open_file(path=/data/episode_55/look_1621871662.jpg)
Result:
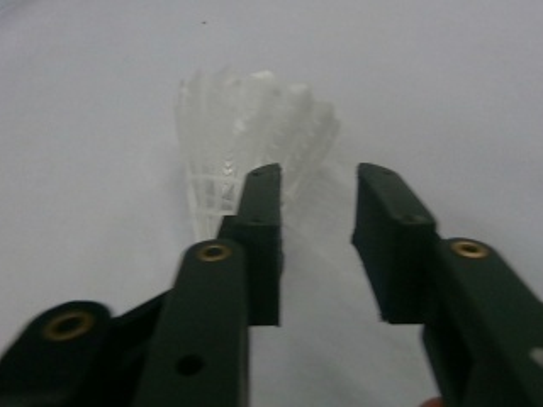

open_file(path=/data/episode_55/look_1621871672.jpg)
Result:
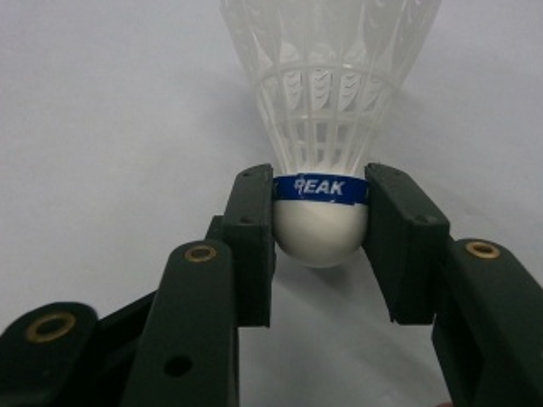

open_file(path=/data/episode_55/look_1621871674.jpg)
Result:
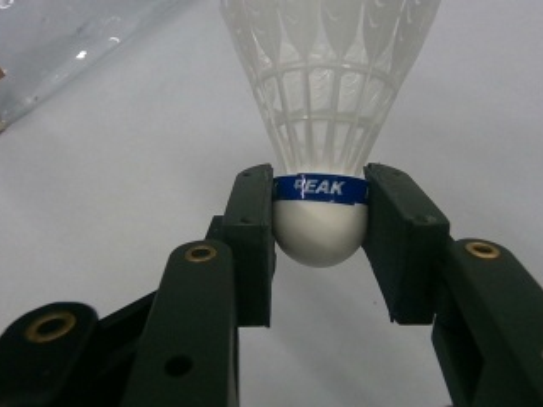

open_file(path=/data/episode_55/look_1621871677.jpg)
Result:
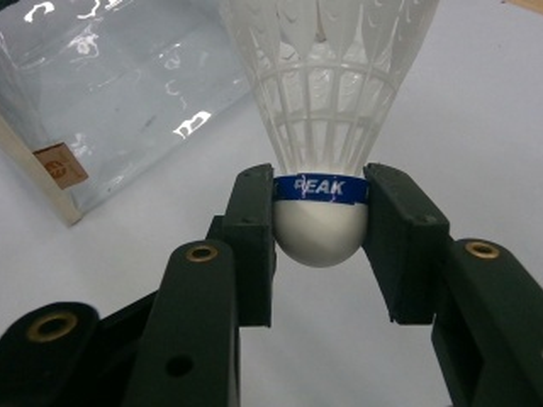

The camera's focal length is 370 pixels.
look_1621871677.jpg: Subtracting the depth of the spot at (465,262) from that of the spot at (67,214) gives 183 millimeters.
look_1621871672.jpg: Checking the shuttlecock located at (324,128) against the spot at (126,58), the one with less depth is the shuttlecock located at (324,128).
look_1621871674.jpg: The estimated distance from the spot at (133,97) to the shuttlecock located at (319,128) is 170 millimeters.
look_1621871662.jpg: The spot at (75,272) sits 153 millimeters from the camera.
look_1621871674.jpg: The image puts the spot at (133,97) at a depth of 229 millimeters.
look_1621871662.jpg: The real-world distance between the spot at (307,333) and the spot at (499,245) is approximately 83 millimeters.
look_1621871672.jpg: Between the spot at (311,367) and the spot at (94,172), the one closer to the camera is the spot at (311,367).
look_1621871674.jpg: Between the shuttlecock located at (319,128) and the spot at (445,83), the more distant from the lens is the spot at (445,83).
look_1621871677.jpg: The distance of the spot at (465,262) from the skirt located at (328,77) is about 55 millimeters.
